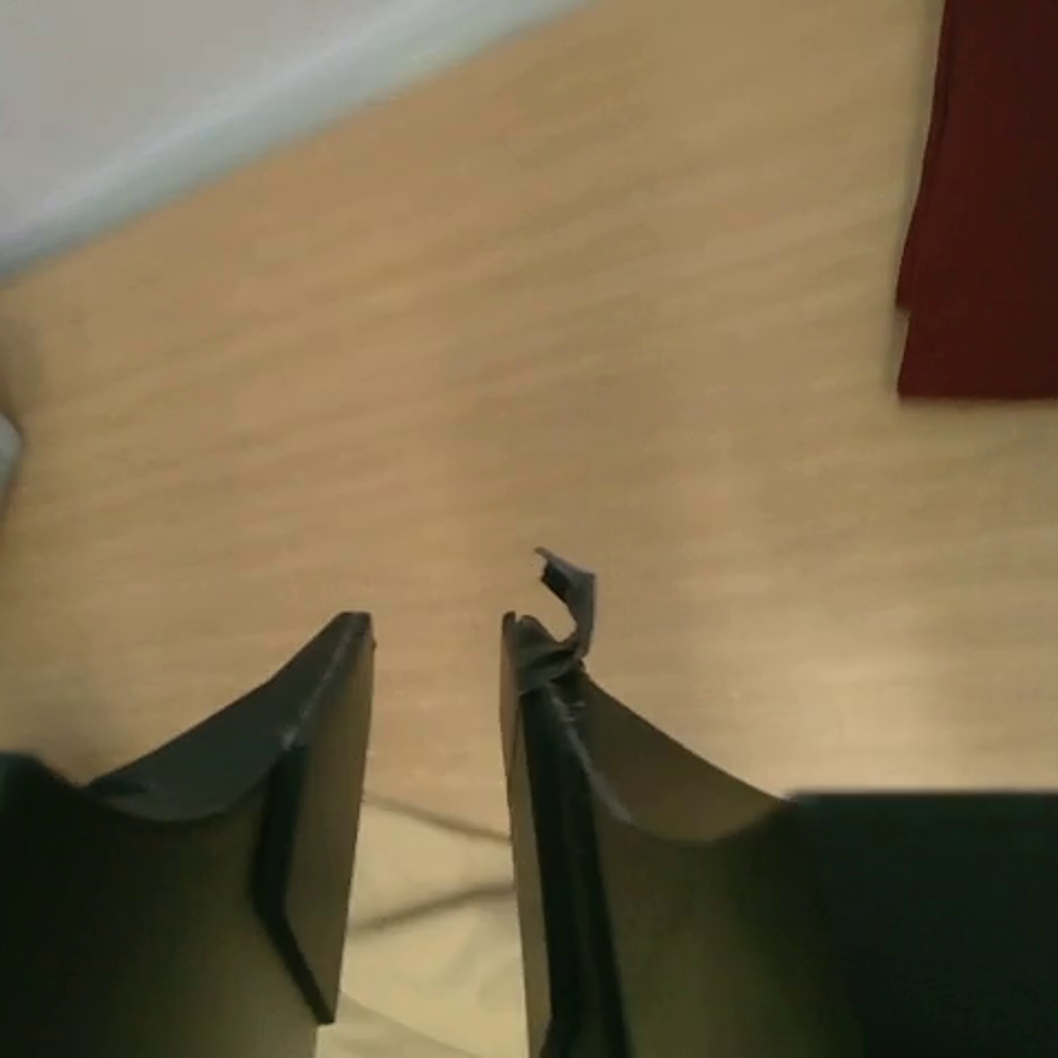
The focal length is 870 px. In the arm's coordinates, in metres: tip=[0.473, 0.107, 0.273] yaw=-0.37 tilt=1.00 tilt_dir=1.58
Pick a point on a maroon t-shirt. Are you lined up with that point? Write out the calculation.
Maroon t-shirt: pixel (1030, 221)
Going straight down, the gripper lands at: (739, 585)
Gap right in the image ≈ 0.103 m
Gap up in the image ≈ 0.128 m
Image right, in the arm's axes = (cos(yaw), sin(yaw)) = (cos(-0.37), sin(-0.37)) = (0.932, -0.362)
Image up, in the arm's axes = (-sin(yaw), cos(yaw)) = (0.362, 0.932)
Move = gap right × image right + gap up × image up = 0.103 × (0.932, -0.362) + 0.128 × (0.362, 0.932) = (0.142, 0.082) m
New position = tip + move = (0.473, 0.107) + (0.142, 0.082) = (0.615, 0.189) m
Length of the move = √(0.142² + 0.082²) = 0.164 m
Lined up (within 0.02 m)? 0.164 ≥ 0.02, so no
